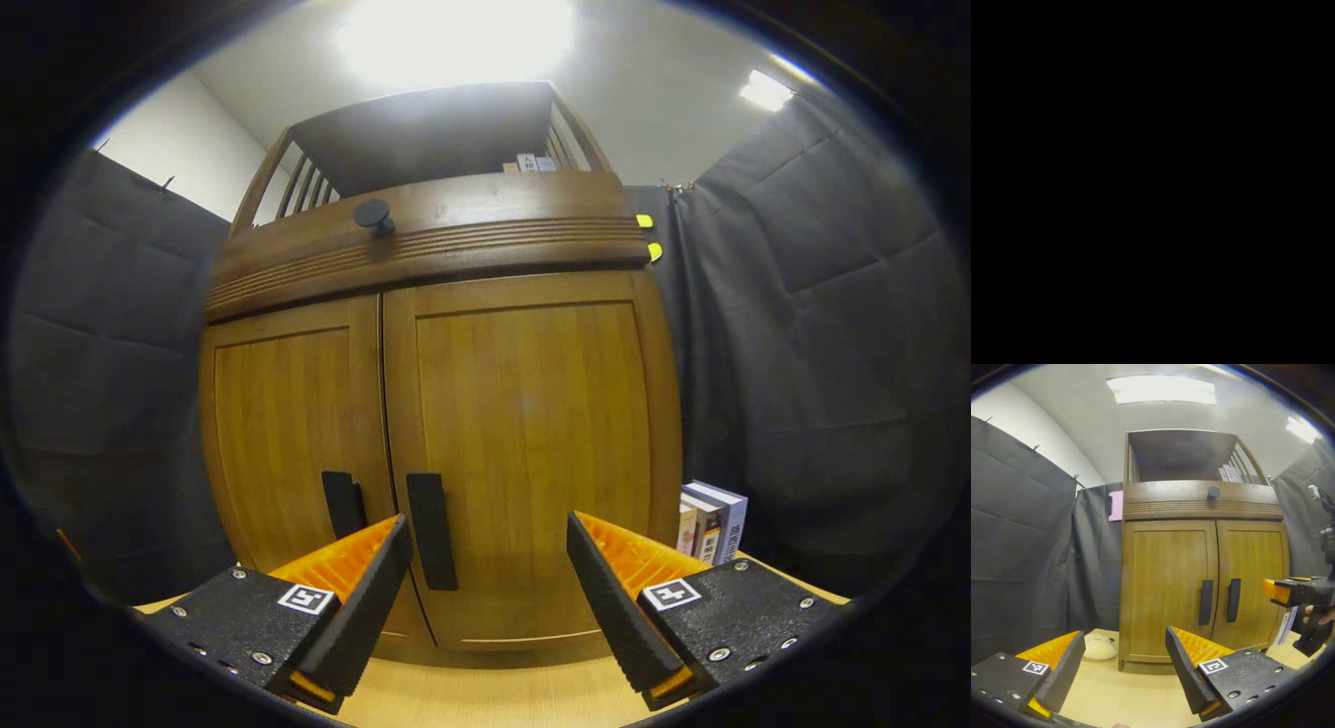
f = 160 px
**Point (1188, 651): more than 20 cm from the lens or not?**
No.

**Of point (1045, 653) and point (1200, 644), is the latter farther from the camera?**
Yes.

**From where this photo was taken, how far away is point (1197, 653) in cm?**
~7.8 cm.

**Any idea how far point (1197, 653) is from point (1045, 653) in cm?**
~9.6 cm.

